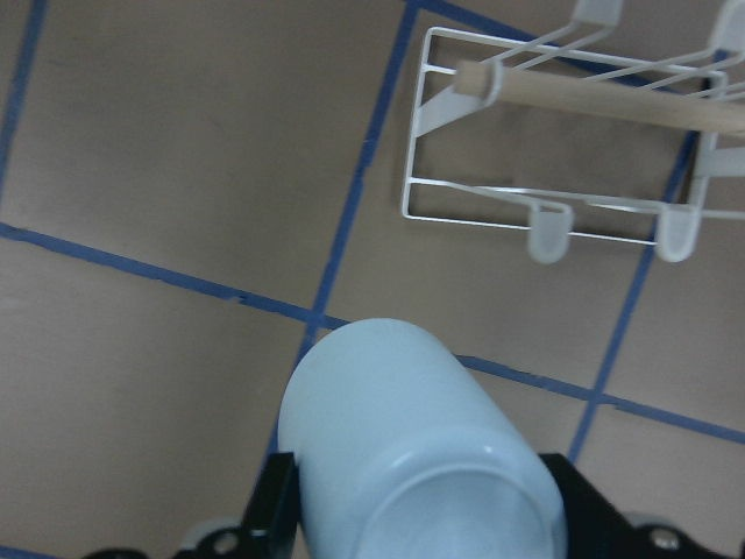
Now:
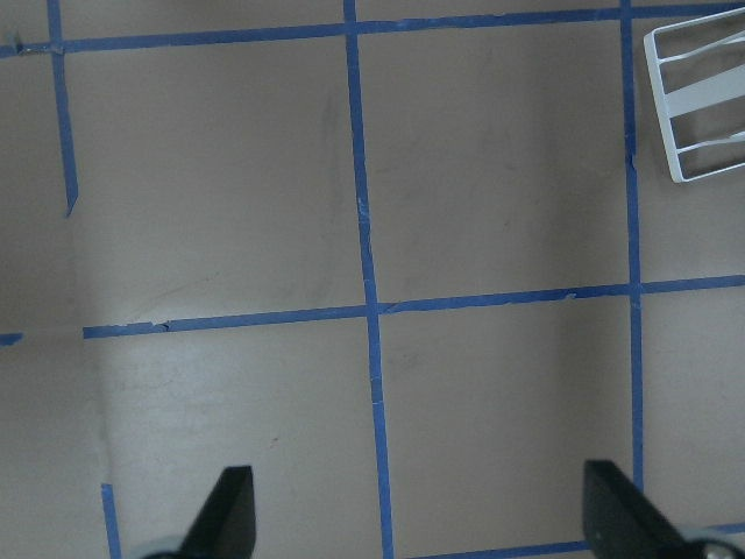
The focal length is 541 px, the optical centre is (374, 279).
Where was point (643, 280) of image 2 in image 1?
[328, 312]
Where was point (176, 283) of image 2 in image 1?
out of view
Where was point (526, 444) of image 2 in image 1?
[129, 449]
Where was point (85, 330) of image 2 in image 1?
out of view
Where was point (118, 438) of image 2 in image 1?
out of view
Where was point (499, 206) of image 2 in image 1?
[186, 162]
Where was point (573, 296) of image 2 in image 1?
[239, 300]
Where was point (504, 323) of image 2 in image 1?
[147, 300]
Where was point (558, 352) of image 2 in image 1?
[201, 357]
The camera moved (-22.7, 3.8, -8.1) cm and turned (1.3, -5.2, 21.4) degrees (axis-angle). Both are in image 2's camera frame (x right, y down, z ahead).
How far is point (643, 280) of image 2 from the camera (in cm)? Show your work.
Match in image 1: (328, 312)
Lens distortion: small
With the camera's turn undone = (328, 312) rotated by (-1.3, 5.2, -21.4) degrees = (393, 329)
Parallax in x = 393 - 643 = -250 px
Pixels from centre = 393 - 374 = 19 px
Depth = (focal length * move right - pixels from centre * move ahead) / parallax = (541 * (-22.7) - 19 * (-8.1)) / (-250) = (-12280.7 - (-153.9)) / (-250) = -12126.8 / (-250) = 48.5 cm
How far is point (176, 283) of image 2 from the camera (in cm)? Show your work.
Match in image 1: out of view, so can't triangulate
Depth by eye ~ 46.8 cm
